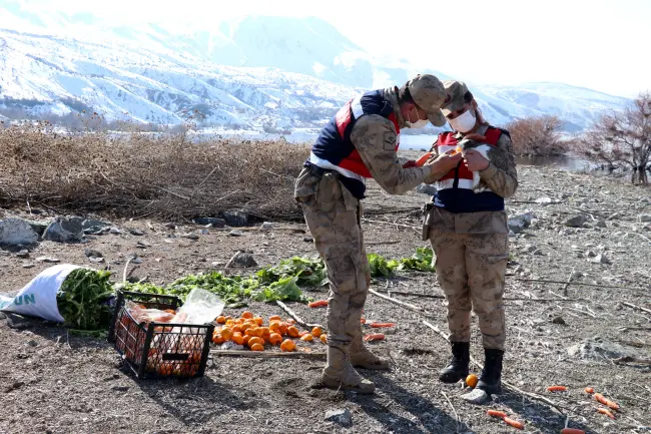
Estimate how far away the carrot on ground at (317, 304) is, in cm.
708.8
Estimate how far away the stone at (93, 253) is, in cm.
907.0
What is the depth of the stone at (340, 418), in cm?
429.3
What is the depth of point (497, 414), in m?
4.492
